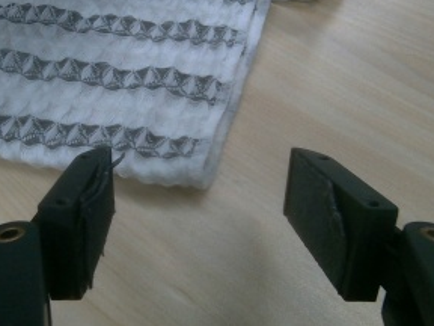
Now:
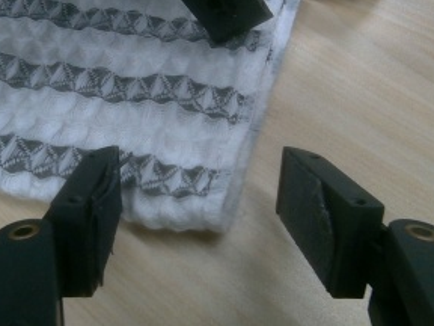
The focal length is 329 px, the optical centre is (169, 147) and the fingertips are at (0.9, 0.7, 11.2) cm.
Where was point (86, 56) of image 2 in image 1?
[89, 53]
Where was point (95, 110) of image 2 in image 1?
[97, 96]
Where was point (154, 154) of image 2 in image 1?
[146, 127]
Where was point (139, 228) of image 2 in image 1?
[134, 183]
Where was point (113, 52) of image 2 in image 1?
[112, 50]
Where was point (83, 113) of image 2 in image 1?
[88, 98]
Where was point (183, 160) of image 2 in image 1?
[170, 132]
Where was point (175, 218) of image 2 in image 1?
[164, 174]
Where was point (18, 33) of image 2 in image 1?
[32, 36]
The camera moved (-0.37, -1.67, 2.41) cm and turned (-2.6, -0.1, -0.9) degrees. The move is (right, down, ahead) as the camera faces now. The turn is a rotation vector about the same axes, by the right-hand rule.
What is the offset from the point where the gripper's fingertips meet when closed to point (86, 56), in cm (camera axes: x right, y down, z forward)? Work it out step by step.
Same point in image 1: (89, 53)
Lens distortion: small
Without the rotation = (89, 53) rotated by (2.6, 0.1, 0.9) degrees = (90, 35)
Disparity in y = 35 − 56 = -21 px
Pixels from centre = 35 − 147 = -112 px
Depth = (focal length × move down − pixels from centre × move ahead) / disparity = (329 × (-1.67) − (-112) × 2.41) / (-21) = (-549.43 − (-269.92)) / (-21) = -279.51 / (-21) = 13.3 cm
Right of the camera = (x − centre x) × depth / focal length = (86 − 169) × 13.3 / 329 = -3.4 cm
Down from the camera = (y − centre y) × depth / focal length = (56 − 147) × 13.3 / 329 = -3.7 cm
Offset = (right, down, depth) − fingertips = (-3.4, -3.7, 13.3) − (0.9, 0.7, 11.2) = (-4.3, -4.4, 2.1) cm
Between the fingers? no
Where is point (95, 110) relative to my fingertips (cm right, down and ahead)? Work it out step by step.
Same point in image 1: (97, 96)
Lens distortion: small
Without the rotation = (97, 96) rotated by (2.6, 0.1, 0.9) degrees = (98, 79)
Disparity in y = 79 − 110 = -31 px
Pixels from centre = 79 − 147 = -68 px
Depth = (focal length × move down − pixels from centre × move ahead) / disparity = (329 × (-1.67) − (-68) × 2.41) / (-31) = (-549.43 − (-163.88)) / (-31) = -385.55 / (-31) = 12.4 cm
Right of the camera = (x − centre x) × depth / focal length = (95 − 169) × 12.4 / 329 = -2.8 cm
Down from the camera = (y − centre y) × depth / focal length = (110 − 147) × 12.4 / 329 = -1.4 cm
Offset = (right, down, depth) − fingertips = (-2.8, -1.4, 12.4) − (0.9, 0.7, 11.2) = (-3.7, -2.1, 1.2) cm
Between the fingers? no
